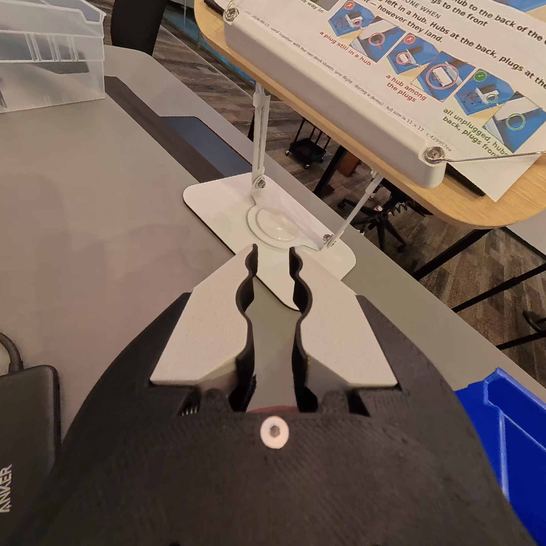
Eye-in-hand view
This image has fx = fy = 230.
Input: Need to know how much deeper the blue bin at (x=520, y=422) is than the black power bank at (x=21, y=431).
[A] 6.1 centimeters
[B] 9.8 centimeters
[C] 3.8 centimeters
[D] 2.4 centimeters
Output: C
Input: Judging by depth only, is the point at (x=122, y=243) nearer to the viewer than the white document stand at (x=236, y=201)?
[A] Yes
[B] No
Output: A
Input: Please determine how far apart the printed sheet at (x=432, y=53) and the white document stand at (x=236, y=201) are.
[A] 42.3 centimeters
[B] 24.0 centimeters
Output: B
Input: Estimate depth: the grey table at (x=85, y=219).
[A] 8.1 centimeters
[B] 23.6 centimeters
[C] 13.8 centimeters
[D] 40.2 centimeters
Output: B
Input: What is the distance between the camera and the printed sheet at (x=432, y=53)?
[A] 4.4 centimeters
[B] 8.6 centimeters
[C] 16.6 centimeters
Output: C
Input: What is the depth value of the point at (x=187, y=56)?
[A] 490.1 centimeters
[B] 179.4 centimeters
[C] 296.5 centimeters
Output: C
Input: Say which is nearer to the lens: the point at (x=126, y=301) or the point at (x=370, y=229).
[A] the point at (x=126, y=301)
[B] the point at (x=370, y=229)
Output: A
